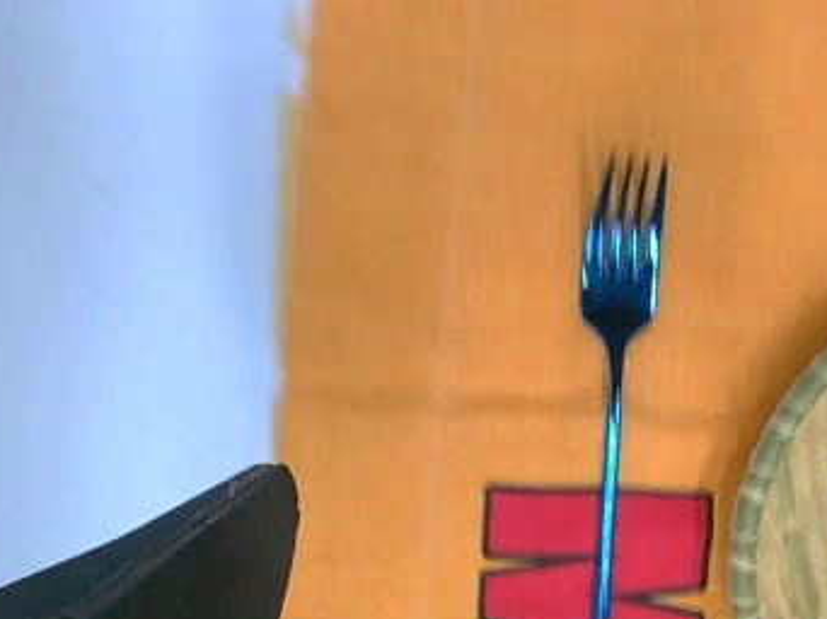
Question: you're the gripper. is the fork located at (622, 250) less than 30 centimeters from your fingertips? Reply YES or NO.
Answer: YES

